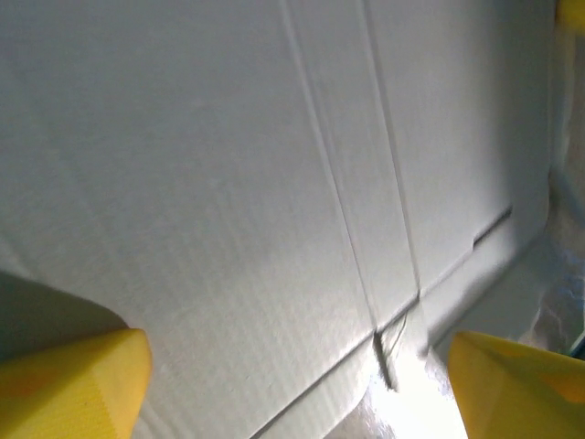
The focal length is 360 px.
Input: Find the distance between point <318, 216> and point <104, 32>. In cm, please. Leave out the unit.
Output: 7.7
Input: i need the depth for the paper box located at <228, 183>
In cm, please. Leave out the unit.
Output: 10.0
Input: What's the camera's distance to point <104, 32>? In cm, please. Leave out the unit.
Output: 7.6
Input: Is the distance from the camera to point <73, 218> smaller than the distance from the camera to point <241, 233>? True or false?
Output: True
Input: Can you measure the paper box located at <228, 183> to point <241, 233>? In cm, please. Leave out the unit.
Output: 1.6
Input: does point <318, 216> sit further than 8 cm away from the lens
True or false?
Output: True
